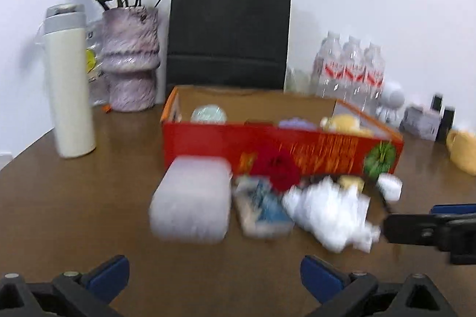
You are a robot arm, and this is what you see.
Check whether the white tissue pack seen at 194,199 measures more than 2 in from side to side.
Yes.
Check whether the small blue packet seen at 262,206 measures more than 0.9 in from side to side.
Yes.
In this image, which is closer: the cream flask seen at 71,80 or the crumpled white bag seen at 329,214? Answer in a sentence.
Looking at the cream flask seen at 71,80 and the crumpled white bag seen at 329,214, the camera sits closer to the crumpled white bag.
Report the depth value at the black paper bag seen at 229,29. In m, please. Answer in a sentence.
The camera is separated from the black paper bag seen at 229,29 by 0.487 m.
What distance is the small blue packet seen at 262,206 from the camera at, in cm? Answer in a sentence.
The depth of the small blue packet seen at 262,206 is 24.9 cm.
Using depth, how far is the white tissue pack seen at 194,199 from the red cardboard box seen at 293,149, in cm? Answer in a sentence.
The actual distance between the white tissue pack seen at 194,199 and the red cardboard box seen at 293,149 is close to 14.9 cm.
